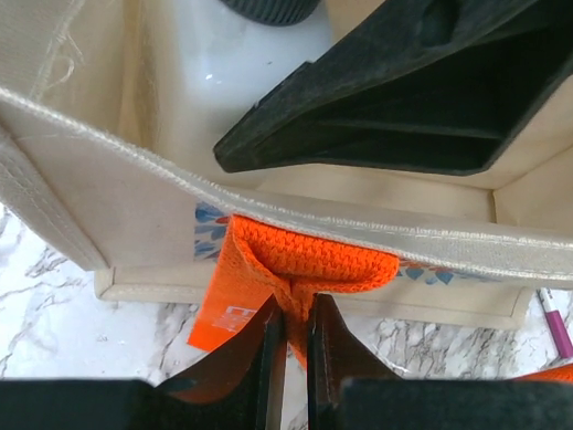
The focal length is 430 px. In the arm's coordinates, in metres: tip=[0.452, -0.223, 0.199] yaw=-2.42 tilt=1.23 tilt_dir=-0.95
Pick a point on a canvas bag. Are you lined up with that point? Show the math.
Canvas bag: at (568, 213)
Spot straight below the gripper: (299, 304)
Gap right in the image ~ 0.210 m
Gap up in the image ~ 0.091 m
Image right, in the arm's axes = (cos(yaw), sin(yaw)) = (cos(-2.42), sin(-2.42)) = (-0.751, -0.661)
Image up, in the arm's axes = (-sin(yaw), cos(yaw)) = (0.661, -0.751)
Move = gap right * image right + gap up * image up = 0.210 * (-0.751, -0.661) + 0.091 * (0.661, -0.751) = (-0.098, -0.207) m
Goal = tip + move = (0.452, -0.223) + (-0.098, -0.207) = (0.354, -0.430) m
Length of the move = sqrt((-0.098)**2 + (-0.207)**2) = 0.229 m
Lined up (within 0.02 m)? 0.229 >= 0.02, so no
